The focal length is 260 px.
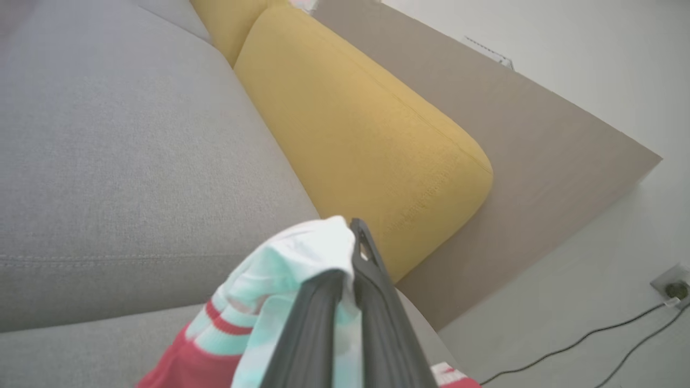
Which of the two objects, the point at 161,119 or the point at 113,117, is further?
the point at 161,119

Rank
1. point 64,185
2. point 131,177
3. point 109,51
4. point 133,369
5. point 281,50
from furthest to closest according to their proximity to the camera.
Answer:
1. point 281,50
2. point 109,51
3. point 131,177
4. point 64,185
5. point 133,369

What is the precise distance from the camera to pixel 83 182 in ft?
1.032

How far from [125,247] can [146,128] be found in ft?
0.744

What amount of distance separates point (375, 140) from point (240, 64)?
0.652 meters

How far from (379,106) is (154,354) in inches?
21.82

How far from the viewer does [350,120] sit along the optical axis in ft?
1.967

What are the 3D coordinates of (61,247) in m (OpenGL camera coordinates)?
(-0.317, -0.045, -0.279)

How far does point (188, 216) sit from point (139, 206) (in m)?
0.065

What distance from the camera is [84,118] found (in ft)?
1.224

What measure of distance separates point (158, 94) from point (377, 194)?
0.508 metres

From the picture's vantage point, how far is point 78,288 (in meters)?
0.281

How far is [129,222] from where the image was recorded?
0.335 meters

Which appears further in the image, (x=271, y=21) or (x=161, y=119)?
(x=271, y=21)

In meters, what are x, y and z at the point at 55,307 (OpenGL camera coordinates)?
(-0.309, -0.107, -0.262)

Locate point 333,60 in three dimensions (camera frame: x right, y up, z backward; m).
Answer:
(-0.031, 0.383, -0.681)

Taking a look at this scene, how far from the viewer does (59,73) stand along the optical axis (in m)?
0.403

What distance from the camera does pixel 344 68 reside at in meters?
0.658

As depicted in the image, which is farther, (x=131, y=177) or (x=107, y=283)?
(x=131, y=177)

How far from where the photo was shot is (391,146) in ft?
1.781

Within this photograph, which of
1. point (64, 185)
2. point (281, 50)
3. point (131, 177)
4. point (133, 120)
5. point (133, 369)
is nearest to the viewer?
point (133, 369)

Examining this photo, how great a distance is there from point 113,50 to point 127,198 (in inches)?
18.08

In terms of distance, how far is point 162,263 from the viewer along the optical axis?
1.146 ft
